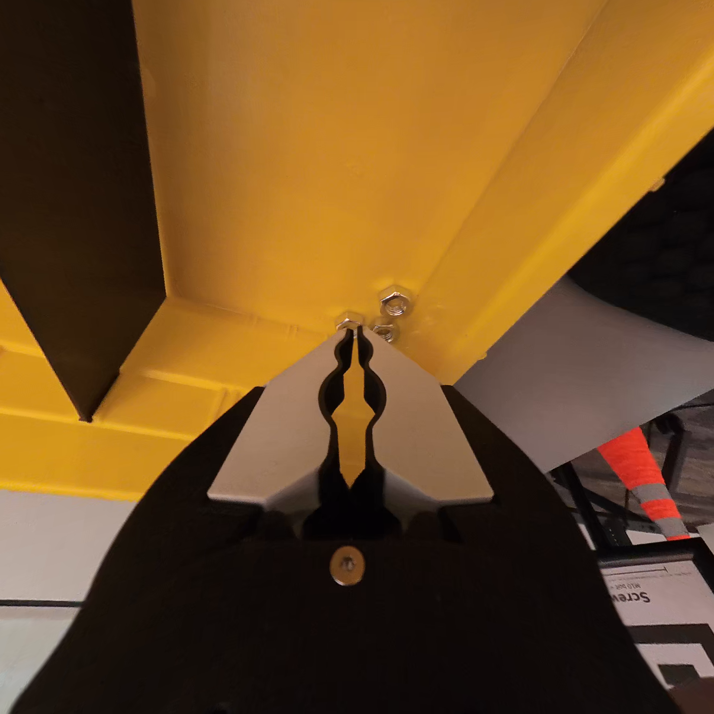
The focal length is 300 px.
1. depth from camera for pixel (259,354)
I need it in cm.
15.9 centimeters
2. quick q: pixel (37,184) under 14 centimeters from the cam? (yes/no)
yes
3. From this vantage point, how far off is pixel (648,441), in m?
1.662 meters
